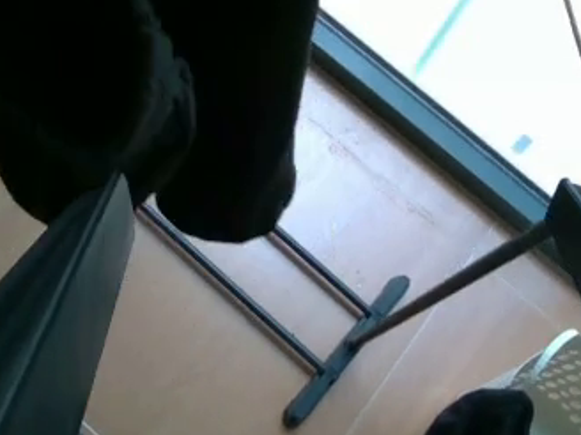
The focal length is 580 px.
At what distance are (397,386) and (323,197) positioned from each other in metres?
0.448

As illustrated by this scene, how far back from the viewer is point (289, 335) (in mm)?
1170

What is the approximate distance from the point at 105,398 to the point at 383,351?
567 millimetres

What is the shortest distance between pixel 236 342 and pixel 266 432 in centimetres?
18.4

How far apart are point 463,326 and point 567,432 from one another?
0.988 feet

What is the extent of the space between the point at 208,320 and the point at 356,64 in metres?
0.727

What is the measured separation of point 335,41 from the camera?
143.8 cm

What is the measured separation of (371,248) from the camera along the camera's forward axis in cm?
129.9

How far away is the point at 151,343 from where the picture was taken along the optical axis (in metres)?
1.118

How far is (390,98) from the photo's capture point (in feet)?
4.624

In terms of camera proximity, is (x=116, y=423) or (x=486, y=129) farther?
(x=486, y=129)

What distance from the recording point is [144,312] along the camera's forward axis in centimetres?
113.8

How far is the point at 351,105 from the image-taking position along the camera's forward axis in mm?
1436

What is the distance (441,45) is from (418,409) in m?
0.840

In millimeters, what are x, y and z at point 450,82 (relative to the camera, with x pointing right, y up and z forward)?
(401, 337, 1426)

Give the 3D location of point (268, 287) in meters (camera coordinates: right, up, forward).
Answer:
(-0.046, -0.149, 1.212)

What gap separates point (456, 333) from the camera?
126.9cm

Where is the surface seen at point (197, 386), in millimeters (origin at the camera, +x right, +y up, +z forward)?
(-179, -329, 1105)

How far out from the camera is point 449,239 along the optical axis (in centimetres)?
135.4
